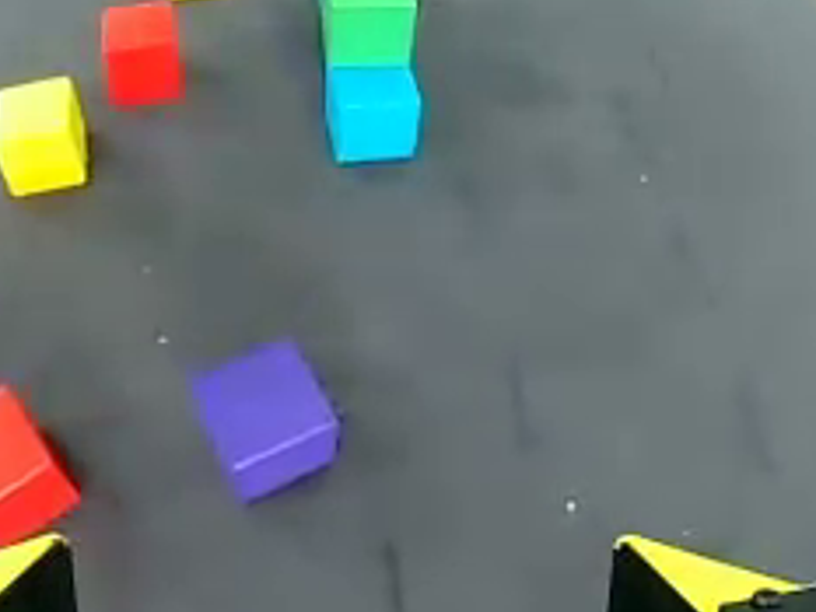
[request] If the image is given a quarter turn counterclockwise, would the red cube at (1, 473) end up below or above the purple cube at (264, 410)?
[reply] below
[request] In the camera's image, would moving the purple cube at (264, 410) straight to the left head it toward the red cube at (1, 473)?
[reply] yes
